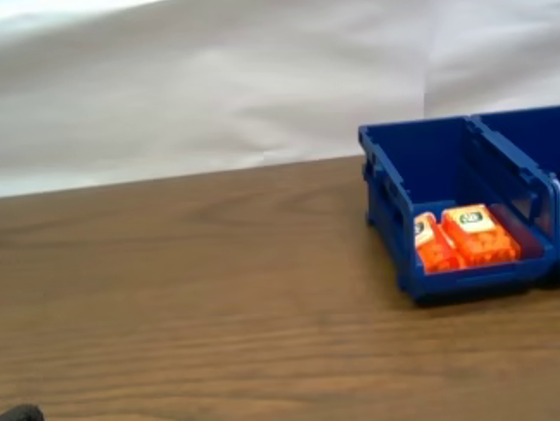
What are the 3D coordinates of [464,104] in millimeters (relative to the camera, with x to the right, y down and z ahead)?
(203, -116, 611)

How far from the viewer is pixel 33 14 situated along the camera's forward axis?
1.800 feet

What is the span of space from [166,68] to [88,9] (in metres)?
0.087

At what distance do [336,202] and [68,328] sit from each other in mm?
266

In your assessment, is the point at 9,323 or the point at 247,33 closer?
the point at 9,323

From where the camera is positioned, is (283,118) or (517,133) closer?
(517,133)

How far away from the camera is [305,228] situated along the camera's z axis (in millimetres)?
505

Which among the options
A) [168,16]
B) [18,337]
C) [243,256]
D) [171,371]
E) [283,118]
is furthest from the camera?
[283,118]

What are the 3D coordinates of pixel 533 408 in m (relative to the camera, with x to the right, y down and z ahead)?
(0.143, 0.111, 0.302)

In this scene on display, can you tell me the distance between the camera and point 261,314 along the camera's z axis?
403mm

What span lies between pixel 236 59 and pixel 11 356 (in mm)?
344

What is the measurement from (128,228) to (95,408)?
22.5 centimetres

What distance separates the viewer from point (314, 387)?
0.335 metres

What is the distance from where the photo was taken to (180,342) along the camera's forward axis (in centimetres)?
38.4

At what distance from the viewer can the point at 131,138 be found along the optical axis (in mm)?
607

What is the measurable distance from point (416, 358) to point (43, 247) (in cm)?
35.2

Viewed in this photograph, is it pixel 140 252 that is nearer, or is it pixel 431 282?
pixel 431 282

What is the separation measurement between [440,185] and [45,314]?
35.2cm

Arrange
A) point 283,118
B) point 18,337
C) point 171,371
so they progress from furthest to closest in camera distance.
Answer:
1. point 283,118
2. point 18,337
3. point 171,371

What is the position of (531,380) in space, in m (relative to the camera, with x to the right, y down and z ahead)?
(0.150, 0.101, 0.320)

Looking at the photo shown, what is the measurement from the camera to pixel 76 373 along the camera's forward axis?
36.5 centimetres

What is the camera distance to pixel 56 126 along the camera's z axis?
0.598 meters

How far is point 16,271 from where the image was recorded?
1.594 feet
